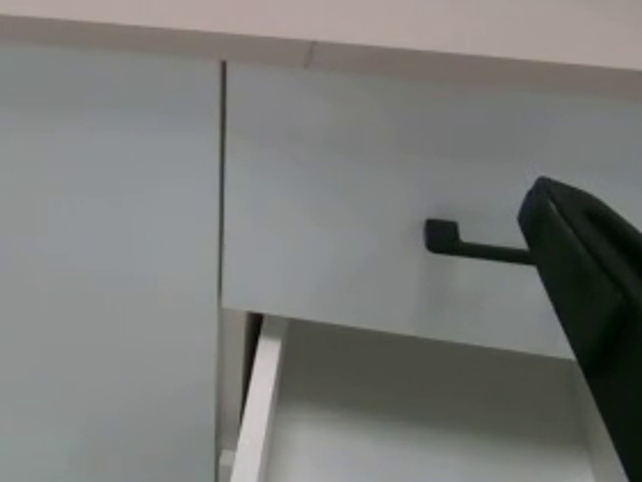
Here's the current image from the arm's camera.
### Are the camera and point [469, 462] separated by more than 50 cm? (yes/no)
yes

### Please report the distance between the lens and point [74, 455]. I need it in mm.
About 739 mm.

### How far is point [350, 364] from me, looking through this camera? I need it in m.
Point [350, 364] sits about 0.77 m away.

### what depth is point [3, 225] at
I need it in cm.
It's 54 cm away.

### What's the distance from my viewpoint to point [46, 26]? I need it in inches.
It's about 16 in away.

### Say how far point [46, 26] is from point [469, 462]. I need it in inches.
~21 in

